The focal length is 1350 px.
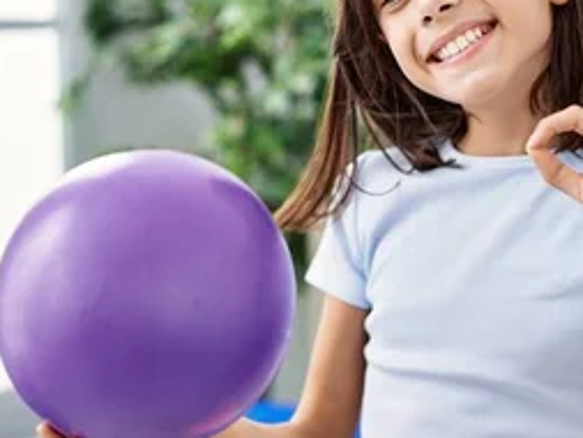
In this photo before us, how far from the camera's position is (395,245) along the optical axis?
1123mm

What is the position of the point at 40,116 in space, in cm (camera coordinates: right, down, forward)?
(-54, -22, 297)

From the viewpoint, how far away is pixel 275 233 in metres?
1.09

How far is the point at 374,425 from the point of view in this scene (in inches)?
43.7

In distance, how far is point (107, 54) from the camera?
9.69 ft

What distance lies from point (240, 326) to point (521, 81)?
298 millimetres

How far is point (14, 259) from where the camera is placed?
106cm

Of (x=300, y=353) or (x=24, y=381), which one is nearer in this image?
(x=24, y=381)

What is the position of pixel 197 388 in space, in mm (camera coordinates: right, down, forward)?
(-71, 127, 1017)

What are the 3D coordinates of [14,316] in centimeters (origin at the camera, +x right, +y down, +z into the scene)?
(-21, 7, 104)

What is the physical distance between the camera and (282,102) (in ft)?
8.45

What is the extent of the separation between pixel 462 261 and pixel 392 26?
195mm

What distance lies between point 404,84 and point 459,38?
14 centimetres

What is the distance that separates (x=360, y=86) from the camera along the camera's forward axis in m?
1.18

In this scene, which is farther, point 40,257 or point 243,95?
point 243,95

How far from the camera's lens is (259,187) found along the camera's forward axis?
104 inches

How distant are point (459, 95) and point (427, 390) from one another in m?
0.23

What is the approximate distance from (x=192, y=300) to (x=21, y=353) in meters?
0.14

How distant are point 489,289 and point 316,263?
204 mm

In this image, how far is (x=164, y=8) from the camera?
2.90m

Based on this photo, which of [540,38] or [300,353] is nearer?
[540,38]
